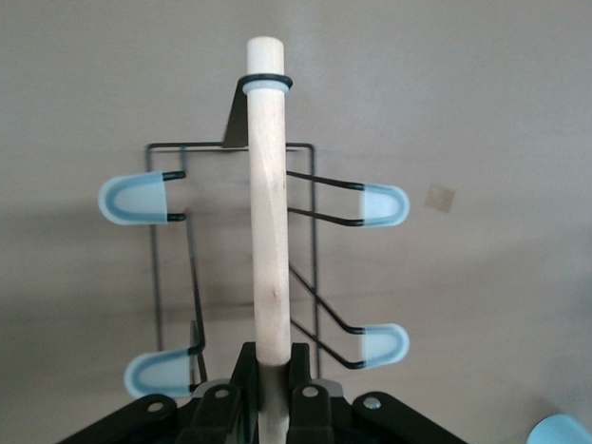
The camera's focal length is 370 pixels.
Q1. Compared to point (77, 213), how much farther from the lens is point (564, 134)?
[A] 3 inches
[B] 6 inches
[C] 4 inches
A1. [A] 3 inches

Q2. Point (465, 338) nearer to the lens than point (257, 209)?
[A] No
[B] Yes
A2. [A] No

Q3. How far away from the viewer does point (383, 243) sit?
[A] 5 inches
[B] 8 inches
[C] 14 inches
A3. [C] 14 inches

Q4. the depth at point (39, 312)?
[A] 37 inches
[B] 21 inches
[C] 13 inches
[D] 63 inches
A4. [C] 13 inches

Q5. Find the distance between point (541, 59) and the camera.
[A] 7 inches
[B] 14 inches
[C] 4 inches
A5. [B] 14 inches

